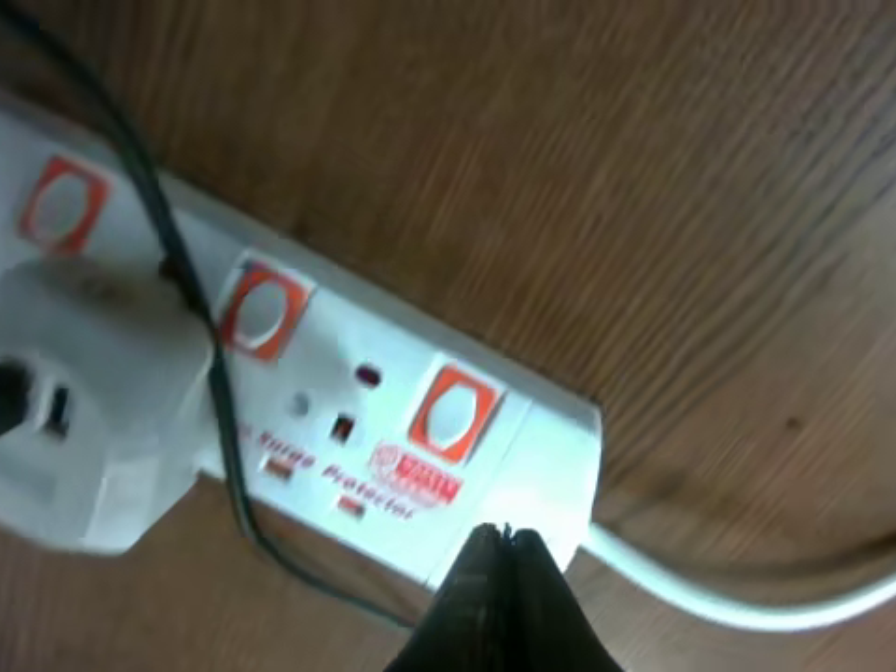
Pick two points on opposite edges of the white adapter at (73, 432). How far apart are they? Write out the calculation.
Real size ≈ 6.6 cm
Endpoints: (54, 547), (103, 265)
Size in the image = √((103 − 54)² + (547 − 265)²) = 286 px
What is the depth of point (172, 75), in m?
0.16
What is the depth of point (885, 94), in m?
0.14
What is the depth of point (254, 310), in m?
0.15
